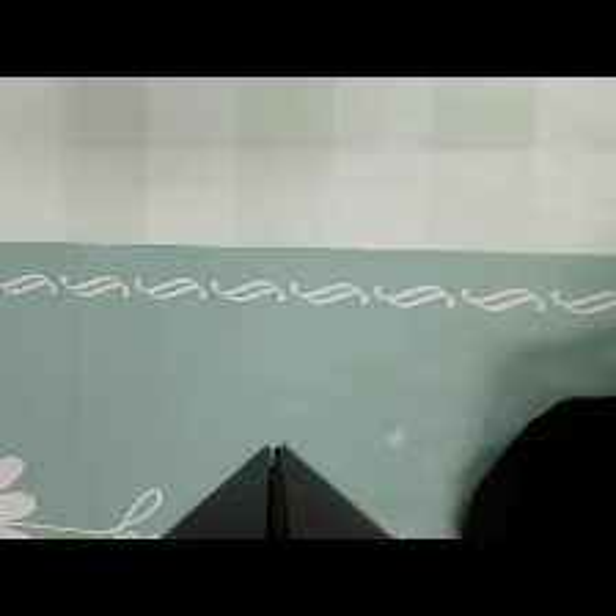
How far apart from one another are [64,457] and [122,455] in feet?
0.099

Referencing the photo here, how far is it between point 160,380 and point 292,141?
0.127 m

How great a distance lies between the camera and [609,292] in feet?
0.867

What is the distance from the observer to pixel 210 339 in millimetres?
297

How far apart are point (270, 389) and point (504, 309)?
109mm

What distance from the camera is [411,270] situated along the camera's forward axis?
27.5 centimetres

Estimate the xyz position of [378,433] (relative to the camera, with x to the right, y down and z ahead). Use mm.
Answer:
(51, 42, 288)

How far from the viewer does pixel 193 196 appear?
0.290 meters

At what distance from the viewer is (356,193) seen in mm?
278

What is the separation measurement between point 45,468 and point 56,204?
5.17 inches

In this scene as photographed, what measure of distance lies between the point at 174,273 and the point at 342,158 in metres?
0.092

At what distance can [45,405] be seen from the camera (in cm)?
31.6

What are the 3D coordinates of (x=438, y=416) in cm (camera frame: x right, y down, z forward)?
(7.6, 3.3, 28.2)

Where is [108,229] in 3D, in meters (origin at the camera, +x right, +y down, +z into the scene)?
(-0.075, -0.053, 0.298)

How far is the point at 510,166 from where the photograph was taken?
26.8 cm

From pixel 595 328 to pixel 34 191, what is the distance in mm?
261

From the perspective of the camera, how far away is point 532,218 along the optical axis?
267mm

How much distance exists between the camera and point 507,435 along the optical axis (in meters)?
0.277
